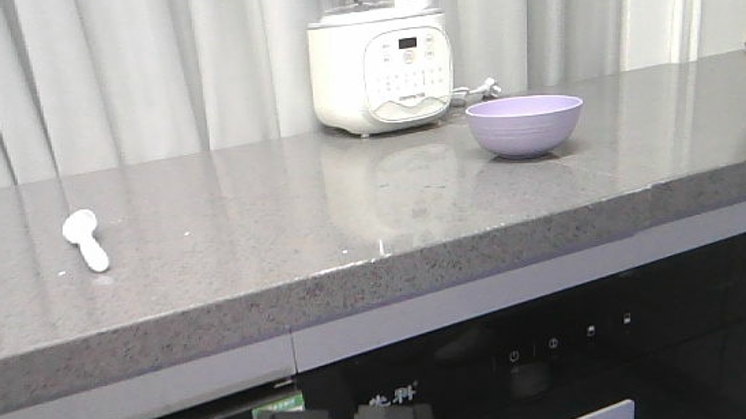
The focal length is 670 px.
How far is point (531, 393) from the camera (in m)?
0.699
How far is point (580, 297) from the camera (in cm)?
68.5
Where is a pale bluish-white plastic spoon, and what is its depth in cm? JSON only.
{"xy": [80, 223], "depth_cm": 69.7}
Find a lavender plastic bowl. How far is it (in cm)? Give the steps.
Location: (519, 128)
Endpoints: (468, 126), (575, 126)
Size in the image = 575 − 468 = 107 px
Physical size ≈ 12.1 cm
Distance = focal length × physical size ÷ size in the image = 670 × 12.1 ÷ 107 = 75.8 cm
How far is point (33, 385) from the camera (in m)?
0.490
